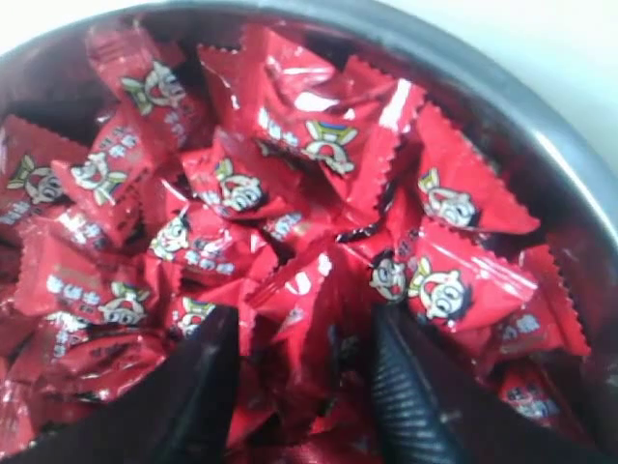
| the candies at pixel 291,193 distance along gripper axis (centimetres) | 1.0 |
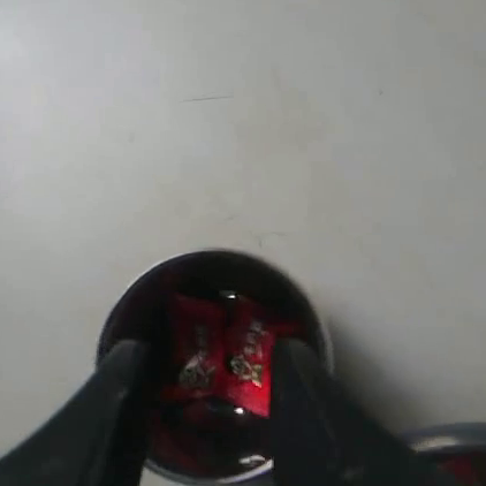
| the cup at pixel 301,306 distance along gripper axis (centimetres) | 4.5 |
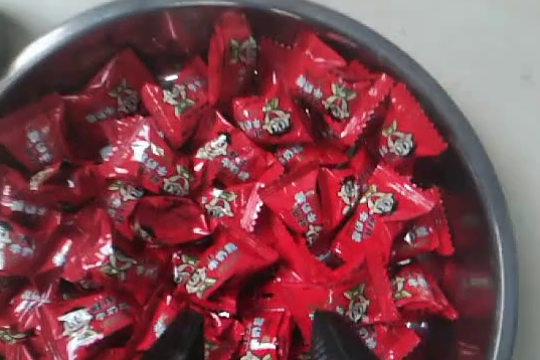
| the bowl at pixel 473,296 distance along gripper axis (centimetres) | 7.2 |
